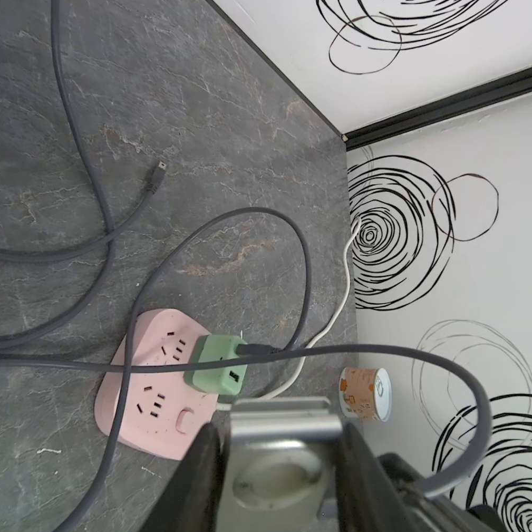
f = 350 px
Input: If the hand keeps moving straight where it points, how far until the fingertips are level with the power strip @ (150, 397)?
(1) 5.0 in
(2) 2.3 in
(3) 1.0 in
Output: (1)
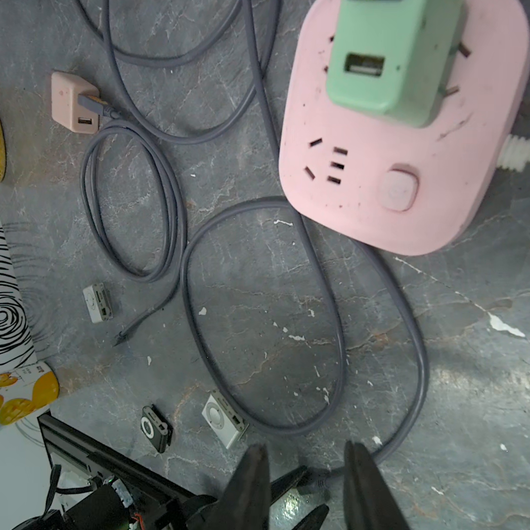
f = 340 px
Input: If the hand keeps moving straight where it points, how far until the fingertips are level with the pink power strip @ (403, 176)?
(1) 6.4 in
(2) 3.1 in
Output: (2)
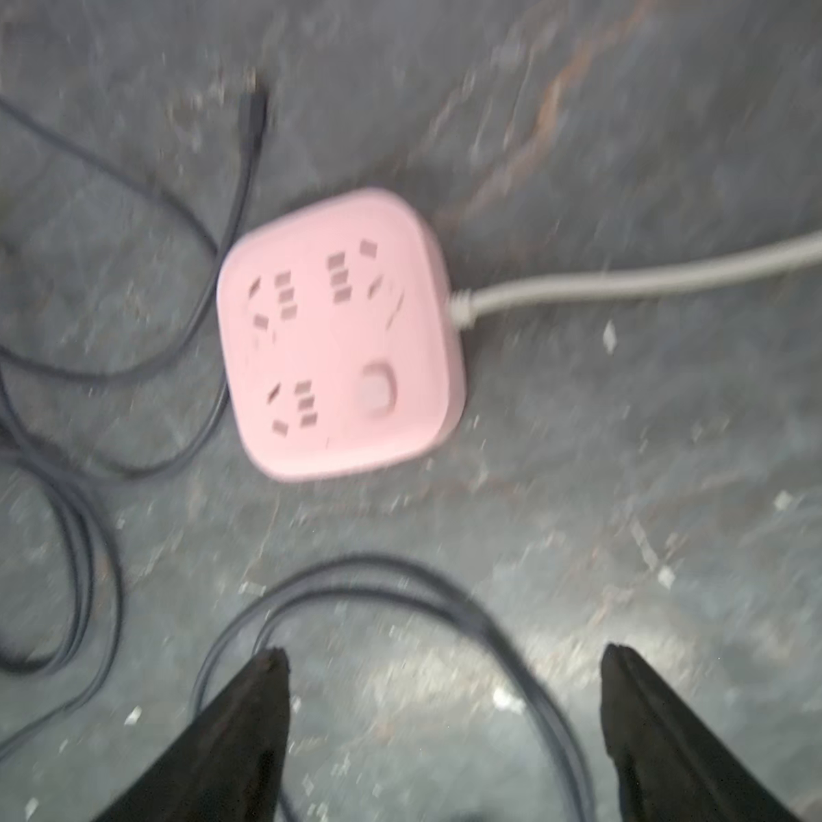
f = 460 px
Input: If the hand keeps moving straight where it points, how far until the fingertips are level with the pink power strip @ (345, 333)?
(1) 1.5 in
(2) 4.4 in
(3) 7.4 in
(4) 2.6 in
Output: (2)
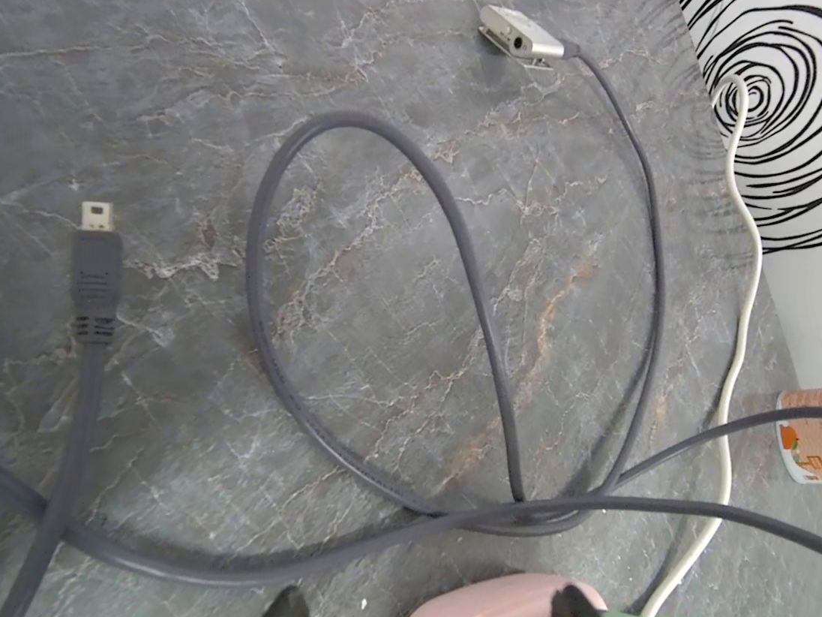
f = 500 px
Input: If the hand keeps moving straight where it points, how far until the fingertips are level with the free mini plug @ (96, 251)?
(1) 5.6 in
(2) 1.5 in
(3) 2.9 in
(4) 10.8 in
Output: (3)
